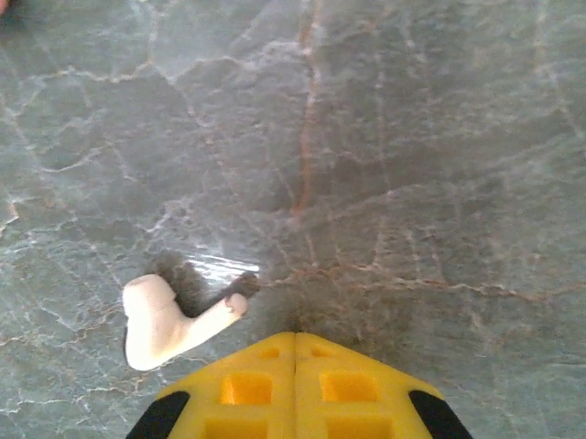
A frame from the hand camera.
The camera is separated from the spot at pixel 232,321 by 9.0 centimeters.
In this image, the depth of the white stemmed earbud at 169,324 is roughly 8.9 centimeters.
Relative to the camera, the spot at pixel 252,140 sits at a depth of 7.5 centimeters.
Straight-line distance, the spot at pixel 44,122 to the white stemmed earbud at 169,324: 5.6 centimeters.
